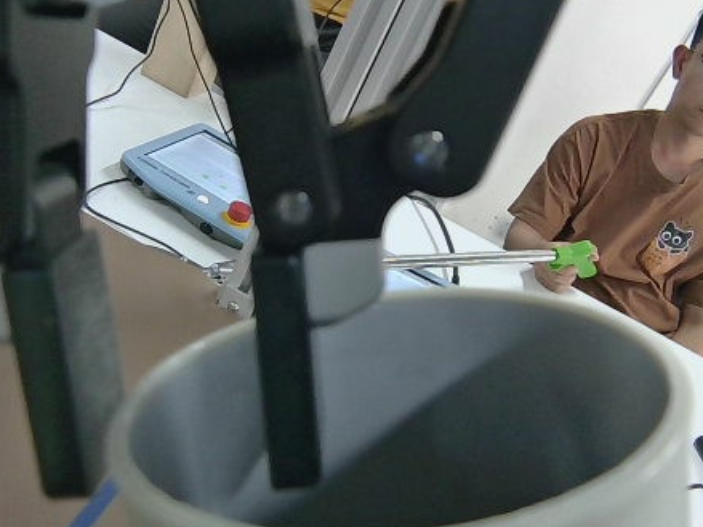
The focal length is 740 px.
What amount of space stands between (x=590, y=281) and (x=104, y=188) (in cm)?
103.5

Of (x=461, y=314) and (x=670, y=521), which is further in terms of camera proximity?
(x=461, y=314)

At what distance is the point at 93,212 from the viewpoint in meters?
0.85

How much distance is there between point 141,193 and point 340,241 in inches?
33.91

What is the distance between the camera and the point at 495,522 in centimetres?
8.6

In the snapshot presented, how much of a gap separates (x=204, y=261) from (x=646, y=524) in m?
0.80

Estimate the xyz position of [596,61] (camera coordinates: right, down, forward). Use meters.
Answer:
(0.767, -0.632, 2.282)

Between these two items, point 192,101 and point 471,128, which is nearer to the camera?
point 471,128

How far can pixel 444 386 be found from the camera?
0.488 ft

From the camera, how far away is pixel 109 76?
1187 millimetres

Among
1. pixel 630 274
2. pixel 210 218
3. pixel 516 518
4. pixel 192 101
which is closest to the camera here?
pixel 516 518

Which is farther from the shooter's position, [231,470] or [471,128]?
[231,470]

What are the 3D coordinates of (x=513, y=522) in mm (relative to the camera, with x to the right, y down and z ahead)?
(18, 29, 86)

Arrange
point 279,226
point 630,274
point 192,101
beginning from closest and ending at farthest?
point 279,226
point 192,101
point 630,274

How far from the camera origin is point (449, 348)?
0.15m

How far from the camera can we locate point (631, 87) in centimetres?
228.9

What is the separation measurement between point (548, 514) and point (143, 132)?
106.4cm

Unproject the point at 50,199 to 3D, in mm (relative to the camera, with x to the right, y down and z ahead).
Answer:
(-48, -10, 118)

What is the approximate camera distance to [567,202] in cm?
152.3

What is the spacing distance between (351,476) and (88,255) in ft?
0.22

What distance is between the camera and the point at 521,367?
0.14m

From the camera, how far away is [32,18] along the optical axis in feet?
0.36

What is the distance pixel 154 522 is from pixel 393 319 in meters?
0.07
